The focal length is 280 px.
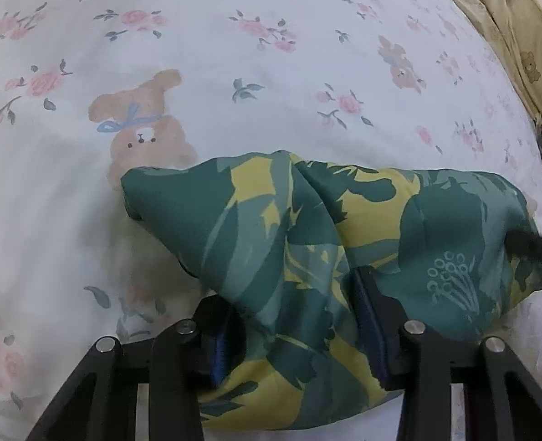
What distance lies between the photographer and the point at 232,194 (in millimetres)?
89

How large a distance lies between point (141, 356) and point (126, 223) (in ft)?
0.19

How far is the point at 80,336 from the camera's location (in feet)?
0.29

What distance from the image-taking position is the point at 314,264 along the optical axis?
9.4 centimetres

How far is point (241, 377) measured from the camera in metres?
0.08

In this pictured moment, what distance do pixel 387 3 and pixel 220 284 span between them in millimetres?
389

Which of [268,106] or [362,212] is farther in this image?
[268,106]

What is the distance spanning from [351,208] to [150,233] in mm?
84

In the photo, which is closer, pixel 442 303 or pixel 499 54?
pixel 442 303

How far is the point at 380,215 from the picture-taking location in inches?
4.33

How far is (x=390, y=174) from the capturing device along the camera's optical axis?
119 millimetres

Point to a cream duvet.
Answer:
[538, 24]

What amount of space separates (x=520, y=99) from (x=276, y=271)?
2.160 feet

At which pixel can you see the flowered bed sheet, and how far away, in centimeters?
(205, 46), 15.0 centimeters

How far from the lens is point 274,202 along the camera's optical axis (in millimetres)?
92

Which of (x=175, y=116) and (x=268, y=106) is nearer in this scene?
(x=175, y=116)

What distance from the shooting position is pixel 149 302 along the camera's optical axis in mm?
105

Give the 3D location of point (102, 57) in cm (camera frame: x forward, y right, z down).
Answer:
(12.2, -10.2, -9.2)

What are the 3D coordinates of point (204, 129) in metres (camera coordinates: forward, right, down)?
(0.135, -0.034, -0.045)
